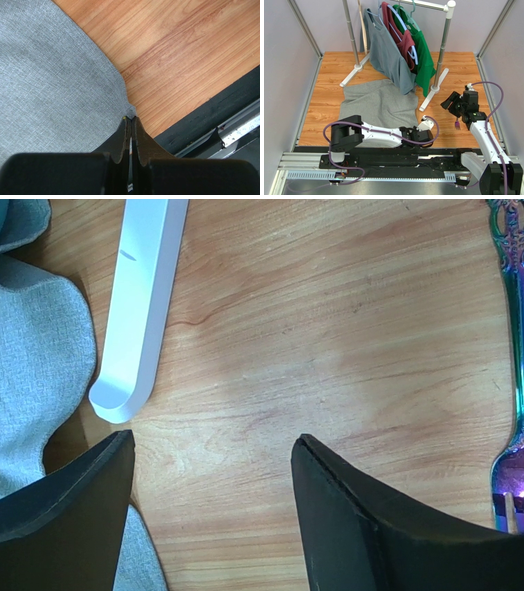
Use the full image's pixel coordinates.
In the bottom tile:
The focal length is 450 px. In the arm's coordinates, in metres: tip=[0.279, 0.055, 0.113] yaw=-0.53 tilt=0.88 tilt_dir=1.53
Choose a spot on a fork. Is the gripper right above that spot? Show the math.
Fork: at (516, 319)
Spot straight below the gripper: (306, 397)
Error right in the image ≈ 0.090 m
Error up in the image ≈ 0.041 m
Image right, in the arm's axes = (cos(yaw), sin(yaw)) = (cos(-0.53), sin(-0.53)) = (0.863, -0.506)
Image up, in the arm's axes = (-sin(yaw), cos(yaw)) = (0.506, 0.863)
Move = error right × image right + error up × image up = 0.090 × (0.863, -0.506) + 0.041 × (0.506, 0.863) = (0.098, -0.010) m
New position = tip + move = (0.279, 0.055) + (0.098, -0.010) = (0.377, 0.045) m
Length of the move = √(0.098² + (-0.010)²) = 0.099 m
Lined up (within 0.02 m)? 0.099 ≥ 0.02, so no
